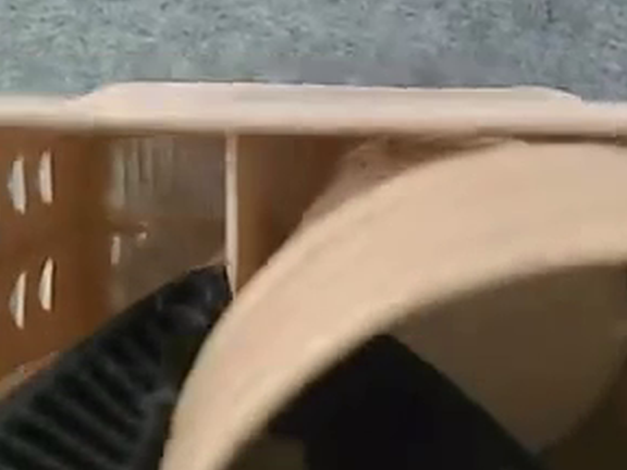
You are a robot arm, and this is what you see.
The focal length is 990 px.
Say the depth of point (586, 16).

300 millimeters

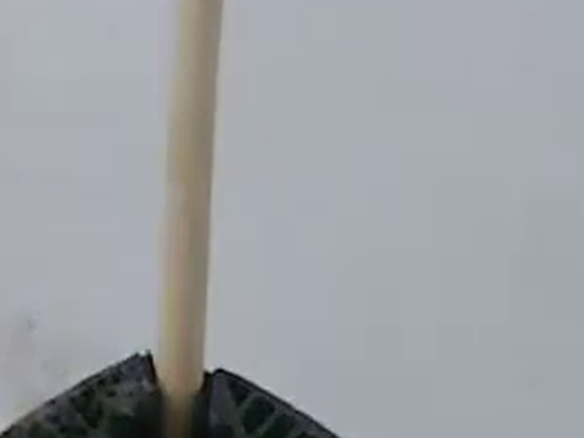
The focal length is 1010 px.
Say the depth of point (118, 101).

538 millimeters

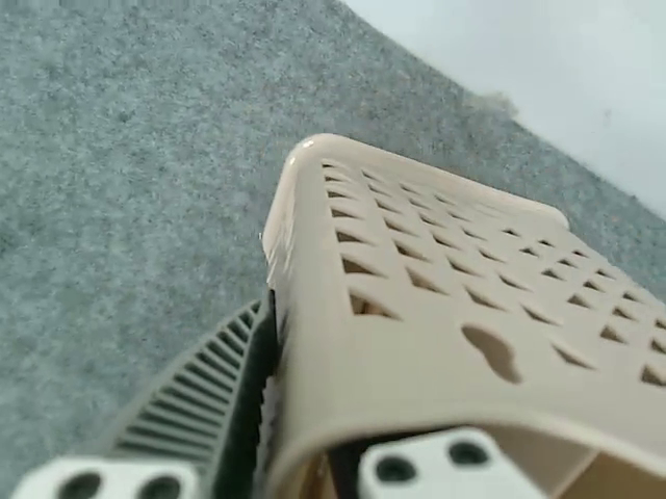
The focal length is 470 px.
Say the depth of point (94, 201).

221 millimeters

